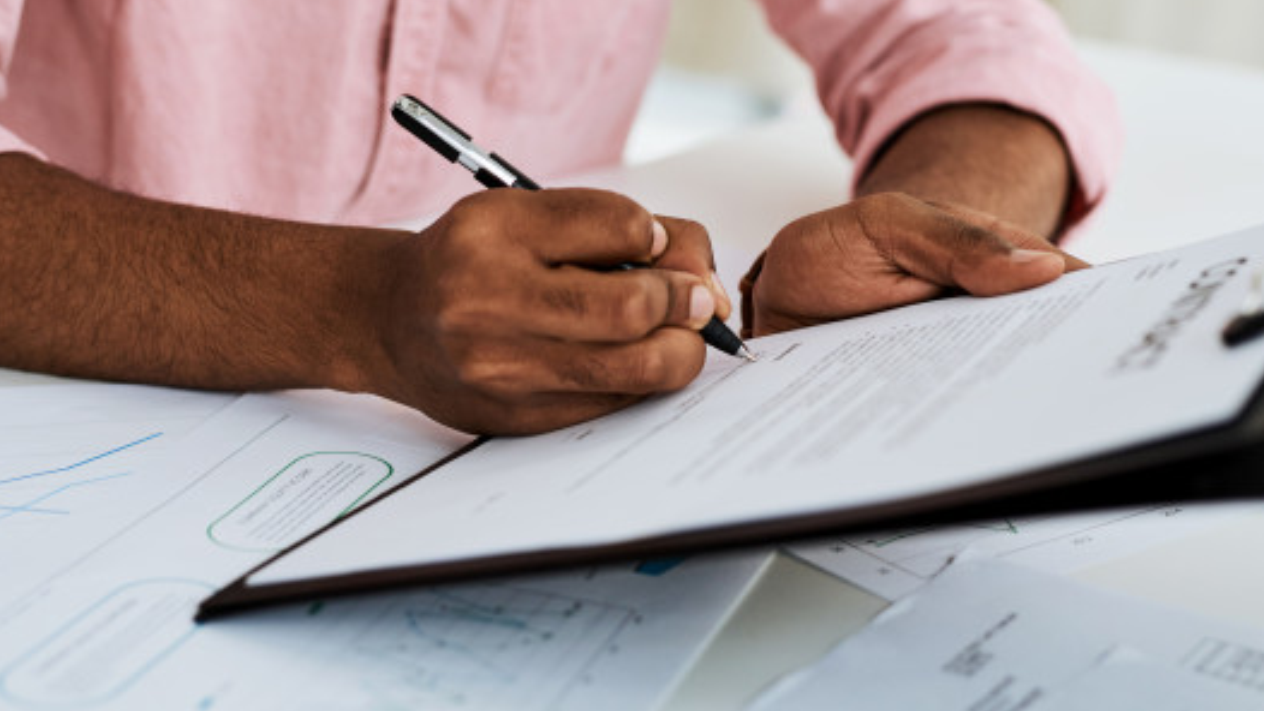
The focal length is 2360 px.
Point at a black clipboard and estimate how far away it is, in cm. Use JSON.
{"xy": [1024, 493], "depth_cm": 53.7}
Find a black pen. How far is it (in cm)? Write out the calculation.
Position in the image: (510, 176)
Endpoints: (395, 104), (755, 359)
Span in pixels = √((755 − 395)² + (359 − 104)²) = 441 px
Actual span ≈ 14.1 cm
Depth = focal length × actual span / span in pixels = 2360 × 14.1 / 441 = 75.5 cm
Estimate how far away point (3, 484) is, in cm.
68.7
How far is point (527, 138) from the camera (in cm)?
111.3
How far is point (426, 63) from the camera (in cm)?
102.6
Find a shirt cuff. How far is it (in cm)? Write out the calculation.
Position in the image: (1020, 92)
Endpoints: (880, 97), (1121, 128)
Span in pixels = √((1121 − 880)² + (128 − 97)²) = 243 px
Actual span ≈ 10.2 cm
Depth = focal length × actual span / span in pixels = 2360 × 10.2 / 243 = 99.1 cm
